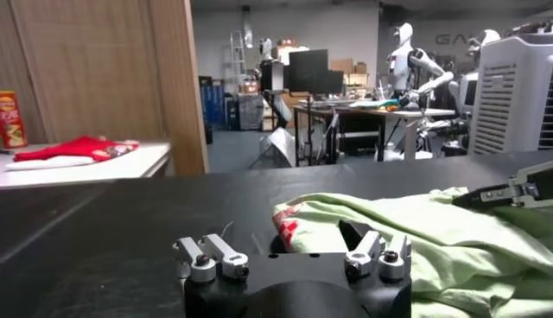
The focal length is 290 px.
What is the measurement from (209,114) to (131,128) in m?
6.424

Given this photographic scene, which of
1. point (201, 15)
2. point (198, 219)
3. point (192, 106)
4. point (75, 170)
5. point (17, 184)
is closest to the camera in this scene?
point (198, 219)

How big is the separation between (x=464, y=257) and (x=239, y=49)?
7.685m

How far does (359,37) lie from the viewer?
7.100 m

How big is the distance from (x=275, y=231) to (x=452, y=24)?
871.1cm

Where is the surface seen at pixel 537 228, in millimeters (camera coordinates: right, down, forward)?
(248, 65, 268)

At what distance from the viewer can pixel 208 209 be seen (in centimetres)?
45.6

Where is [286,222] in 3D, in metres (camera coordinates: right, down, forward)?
(0.011, 0.071, 0.321)

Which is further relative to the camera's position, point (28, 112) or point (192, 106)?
point (28, 112)

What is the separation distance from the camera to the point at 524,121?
1.142 m

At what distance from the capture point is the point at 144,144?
3.460ft

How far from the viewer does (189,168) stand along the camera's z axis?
119.6 cm

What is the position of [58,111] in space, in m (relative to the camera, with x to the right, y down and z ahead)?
(-0.951, -0.209, 1.225)

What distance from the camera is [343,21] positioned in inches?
275.62

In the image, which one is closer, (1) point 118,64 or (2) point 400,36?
(1) point 118,64

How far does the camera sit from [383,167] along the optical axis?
0.638 metres

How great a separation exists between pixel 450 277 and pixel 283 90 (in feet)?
10.267

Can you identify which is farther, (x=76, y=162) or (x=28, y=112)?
(x=28, y=112)

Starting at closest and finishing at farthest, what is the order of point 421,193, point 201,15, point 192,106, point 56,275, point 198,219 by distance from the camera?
point 56,275 → point 198,219 → point 421,193 → point 192,106 → point 201,15

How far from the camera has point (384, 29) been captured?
7103 mm

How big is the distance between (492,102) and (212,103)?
6.866 meters

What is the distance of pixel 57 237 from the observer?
1.250ft

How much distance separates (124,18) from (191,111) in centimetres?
60.3
